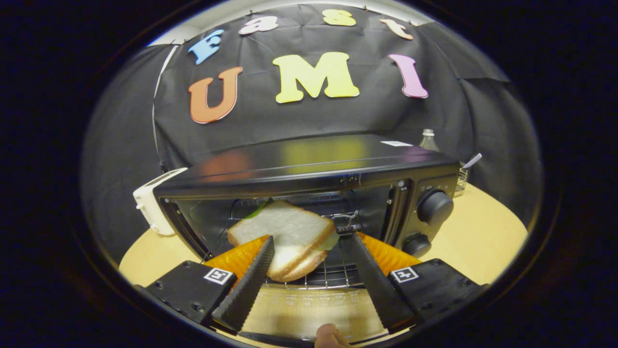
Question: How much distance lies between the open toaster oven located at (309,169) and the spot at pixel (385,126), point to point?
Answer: 0.564 m

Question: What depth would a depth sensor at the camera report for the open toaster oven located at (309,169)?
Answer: 0.115 m

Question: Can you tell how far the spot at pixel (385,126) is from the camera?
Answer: 0.542 m

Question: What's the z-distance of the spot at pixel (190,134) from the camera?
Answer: 0.531 m

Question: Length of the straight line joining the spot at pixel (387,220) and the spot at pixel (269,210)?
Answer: 0.150 m

